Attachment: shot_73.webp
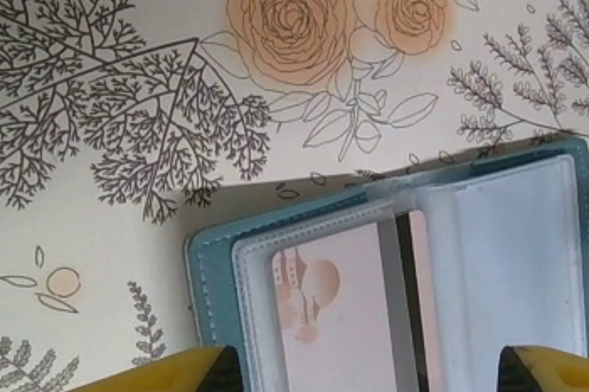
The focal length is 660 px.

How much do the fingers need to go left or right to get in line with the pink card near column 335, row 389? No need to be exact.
Left by 8 mm
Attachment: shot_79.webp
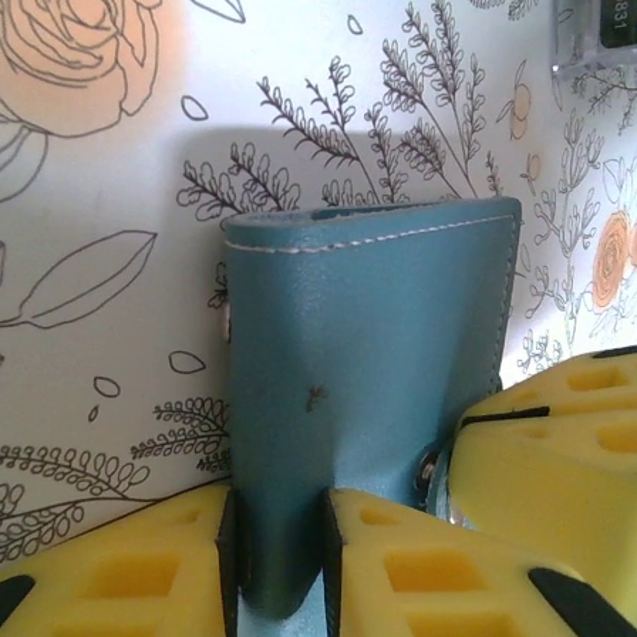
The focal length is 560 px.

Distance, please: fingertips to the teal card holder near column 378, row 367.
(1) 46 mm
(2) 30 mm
2
